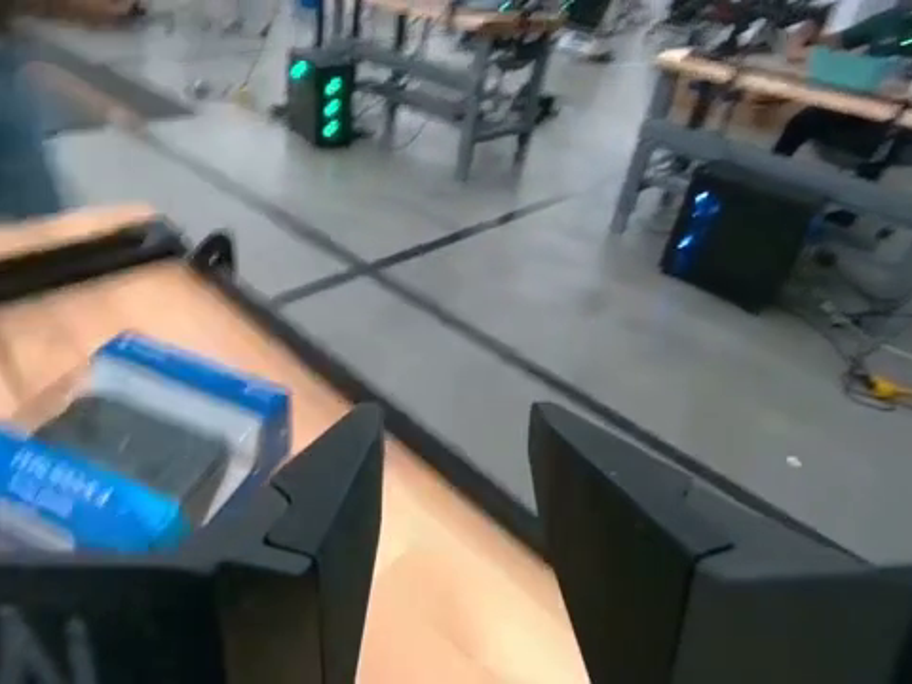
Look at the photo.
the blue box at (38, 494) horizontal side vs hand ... left
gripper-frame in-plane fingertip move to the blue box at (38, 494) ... 0.241 metres left, 0.180 metres down
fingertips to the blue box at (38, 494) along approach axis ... 0.239 metres
